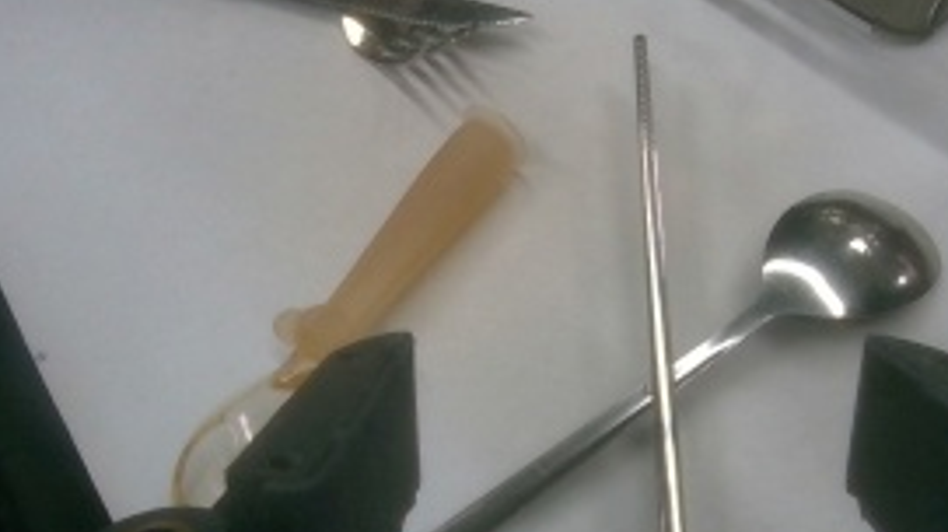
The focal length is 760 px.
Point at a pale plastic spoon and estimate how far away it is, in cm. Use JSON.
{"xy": [467, 176], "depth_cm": 19.6}
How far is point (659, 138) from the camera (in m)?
0.216
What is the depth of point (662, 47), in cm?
23.4
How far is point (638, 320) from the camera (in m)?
0.187
